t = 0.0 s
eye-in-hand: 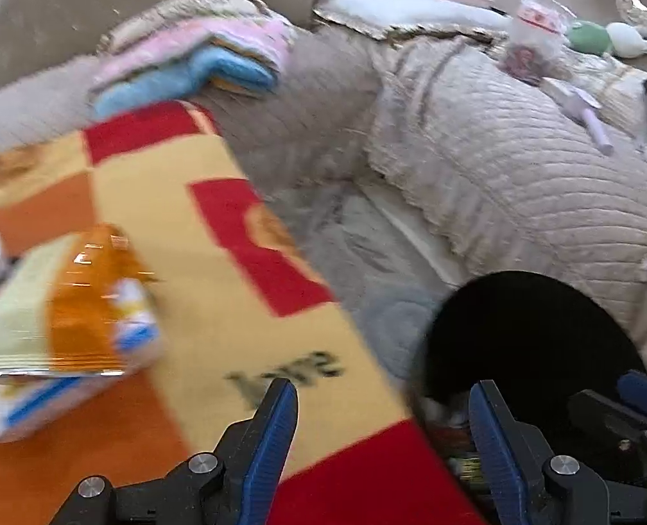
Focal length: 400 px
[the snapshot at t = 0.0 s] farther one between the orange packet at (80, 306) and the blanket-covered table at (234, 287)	The blanket-covered table.
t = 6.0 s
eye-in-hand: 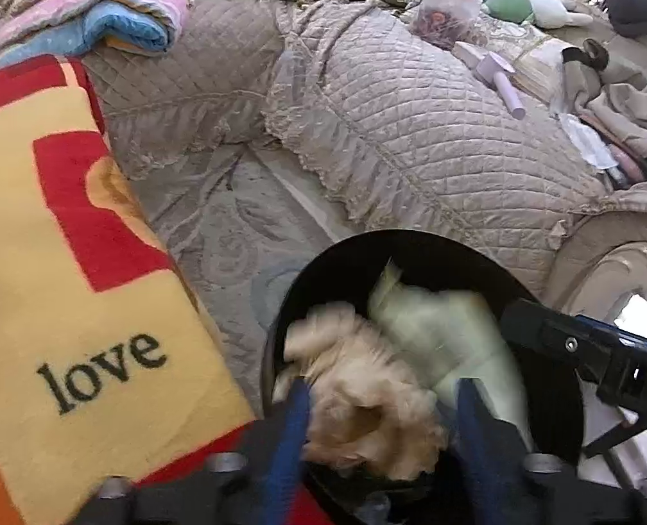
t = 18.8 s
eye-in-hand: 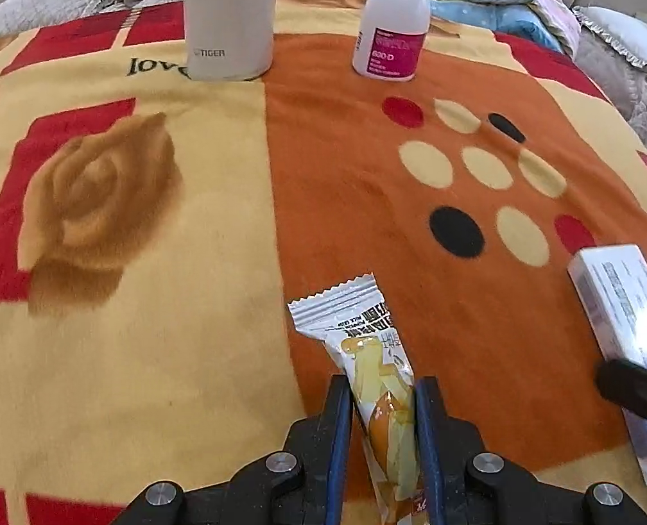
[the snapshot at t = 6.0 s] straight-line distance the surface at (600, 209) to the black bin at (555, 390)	38 centimeters.
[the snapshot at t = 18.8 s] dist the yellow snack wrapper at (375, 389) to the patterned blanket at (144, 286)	11 centimeters.
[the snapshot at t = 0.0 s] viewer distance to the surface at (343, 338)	23 centimeters.
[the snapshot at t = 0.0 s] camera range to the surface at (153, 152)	36 centimeters.
